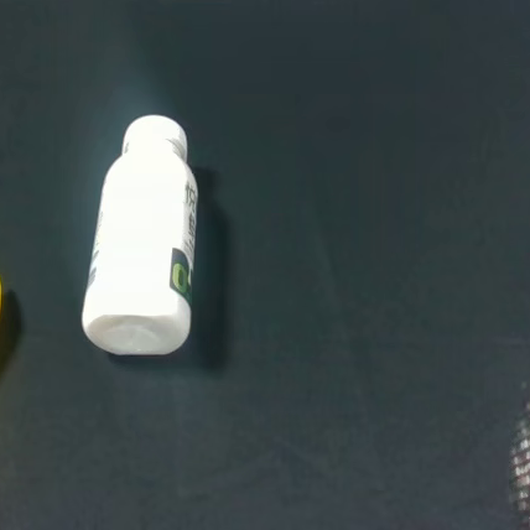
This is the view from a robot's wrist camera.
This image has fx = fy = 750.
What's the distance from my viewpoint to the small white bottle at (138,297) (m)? 0.393
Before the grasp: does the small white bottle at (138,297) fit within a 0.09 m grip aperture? yes
